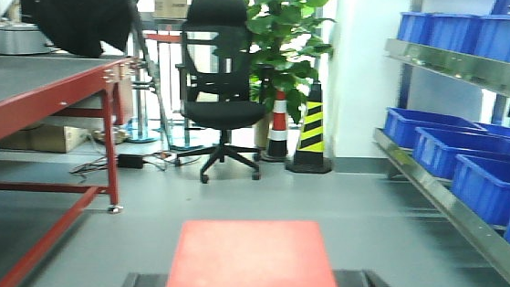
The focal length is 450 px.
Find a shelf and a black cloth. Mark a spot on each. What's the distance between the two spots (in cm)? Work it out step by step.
Shelf: pixel (445, 207), depth ≈ 179.8 cm
Black cloth: pixel (81, 12), depth ≈ 241.1 cm
Offset in the image plane ≈ 193.3 cm
Depth offset = 241.1 - 179.8 = 61.3 cm
Straight-line distance = √(offset in the image plane² + depth offset²) = √(193.3² + 61.3²) = 202.8 cm
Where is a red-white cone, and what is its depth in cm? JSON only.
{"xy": [278, 125], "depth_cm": 332.4}
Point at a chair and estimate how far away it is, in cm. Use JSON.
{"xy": [222, 94], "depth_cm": 322.9}
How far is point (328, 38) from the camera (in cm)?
358.3
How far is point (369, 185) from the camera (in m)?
2.899
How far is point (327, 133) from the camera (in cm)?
337.1
